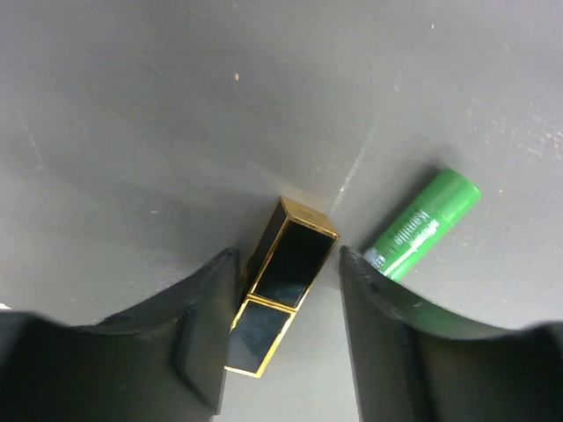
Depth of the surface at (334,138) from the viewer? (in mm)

It's about 139 millimetres away.

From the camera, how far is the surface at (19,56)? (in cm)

About 11.3 centimetres from the camera.

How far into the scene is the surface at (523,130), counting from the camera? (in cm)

The camera is 15.1 centimetres from the surface at (523,130).

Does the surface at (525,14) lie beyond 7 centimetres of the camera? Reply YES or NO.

YES

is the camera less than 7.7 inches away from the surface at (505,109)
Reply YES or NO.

YES

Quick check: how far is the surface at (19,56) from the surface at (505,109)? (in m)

They're about 0.186 metres apart.

